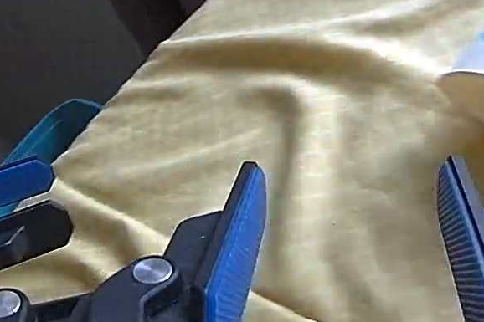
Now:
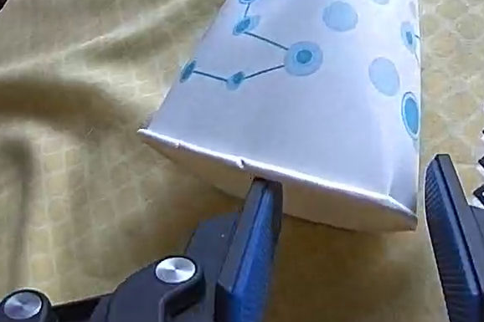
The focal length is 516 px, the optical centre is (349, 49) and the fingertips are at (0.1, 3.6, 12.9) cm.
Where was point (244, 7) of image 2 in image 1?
out of view
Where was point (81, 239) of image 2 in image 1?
[356, 163]
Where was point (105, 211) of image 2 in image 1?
[383, 142]
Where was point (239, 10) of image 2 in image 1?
out of view
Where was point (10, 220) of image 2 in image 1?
[271, 149]
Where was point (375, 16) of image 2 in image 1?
out of view
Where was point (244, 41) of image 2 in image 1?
out of view
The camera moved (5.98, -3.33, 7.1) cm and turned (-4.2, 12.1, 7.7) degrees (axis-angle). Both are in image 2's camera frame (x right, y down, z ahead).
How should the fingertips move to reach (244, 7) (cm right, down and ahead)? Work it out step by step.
In image 1: out of view, so can't triangulate
Estimated depth ≈ 14.7 cm
Right of the camera = (x - centre x) * depth / focal length = (244 - 349) * 14.7 / 516 = -3.0 cm
Down from the camera = (y - centre y) * depth / focal length = (7 - 49) * 14.7 / 516 = -1.2 cm
From the fingertips = (right, down, depth) - fingertips = (-3.0, -1.2, 14.7) - (0.1, 3.6, 12.9) = (-3.1, -4.8, 1.8) cm
Between the fingers? no
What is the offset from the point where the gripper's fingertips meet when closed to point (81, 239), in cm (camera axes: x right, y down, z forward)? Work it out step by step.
In image 1: (356, 163)
Lens distortion: too large to triangulate
Estimated depth ≈ 16.3 cm
Right of the camera ≈ -9.9 cm
Down from the camera ≈ 7.0 cm
From the fingertips = (right, down, depth) - fingertips = (-9.9, 7.0, 16.3) - (0.1, 3.6, 12.9) = (-10.0, 3.4, 3.4) cm
Between the fingers? no
